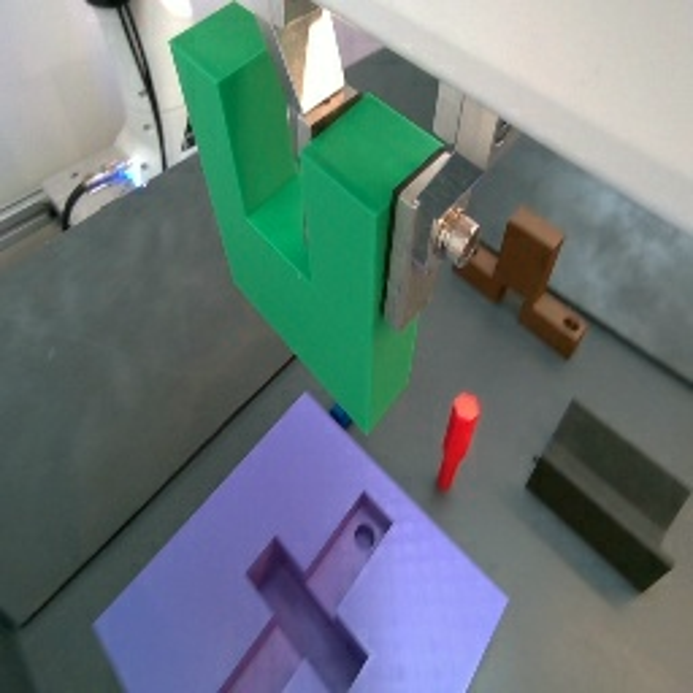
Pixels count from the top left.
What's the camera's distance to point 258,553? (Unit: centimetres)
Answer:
35.1 cm
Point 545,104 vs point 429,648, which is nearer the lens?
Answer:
point 545,104
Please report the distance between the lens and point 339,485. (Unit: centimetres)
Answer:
38.3 cm
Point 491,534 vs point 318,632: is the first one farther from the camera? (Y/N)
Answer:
Y
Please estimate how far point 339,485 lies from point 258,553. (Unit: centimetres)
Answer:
8.2 cm
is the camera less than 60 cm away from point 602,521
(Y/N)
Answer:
Y
